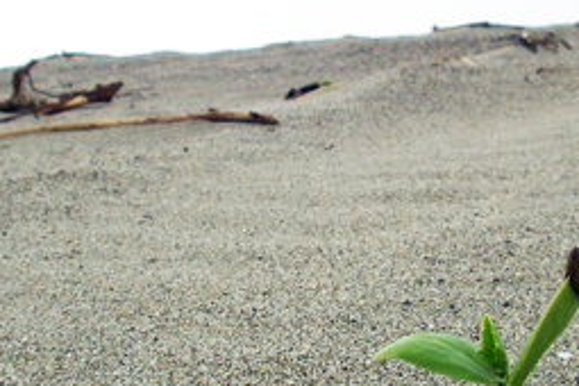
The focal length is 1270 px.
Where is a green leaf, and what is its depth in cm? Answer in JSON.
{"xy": [443, 357], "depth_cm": 40.4}
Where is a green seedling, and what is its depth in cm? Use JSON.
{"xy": [500, 368], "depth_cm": 41.2}
